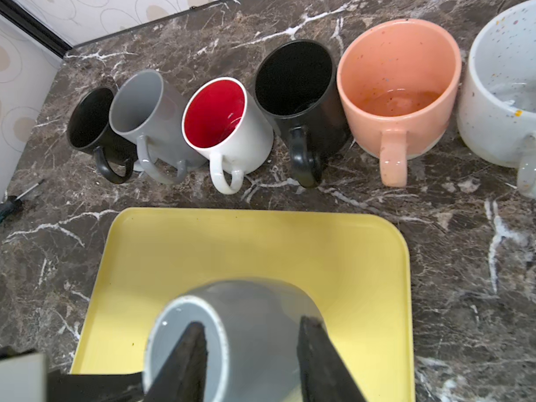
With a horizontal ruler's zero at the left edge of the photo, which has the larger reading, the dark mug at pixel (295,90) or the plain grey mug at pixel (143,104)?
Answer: The dark mug.
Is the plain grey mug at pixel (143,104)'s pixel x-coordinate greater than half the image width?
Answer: No.
